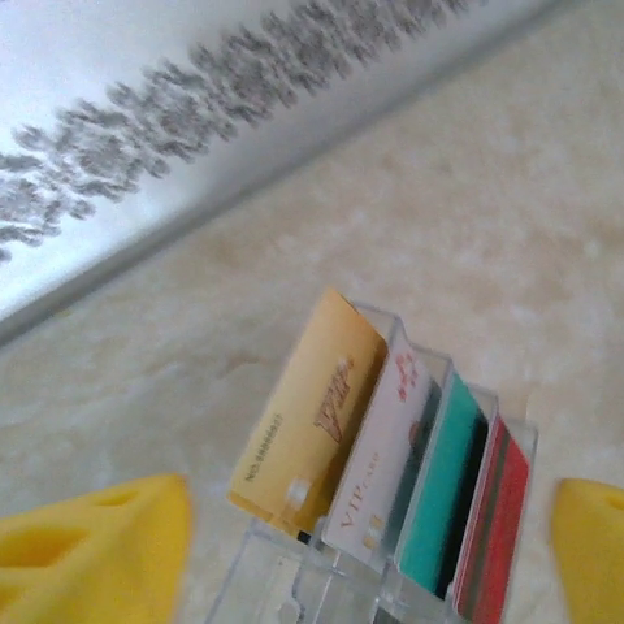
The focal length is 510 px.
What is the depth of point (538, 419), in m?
0.291
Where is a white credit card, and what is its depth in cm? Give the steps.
Position in the image: (393, 423)
Edge pixels: (349, 553), (416, 353)
Apparent size = √((416 - 349)² + (553 - 353)²) = 211 px
Actual size ≈ 8.5 cm
Distance = focal length × actual size / apparent size = 510 × 8.5 / 211 = 20.5 cm
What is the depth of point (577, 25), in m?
0.537
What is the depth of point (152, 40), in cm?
31.4
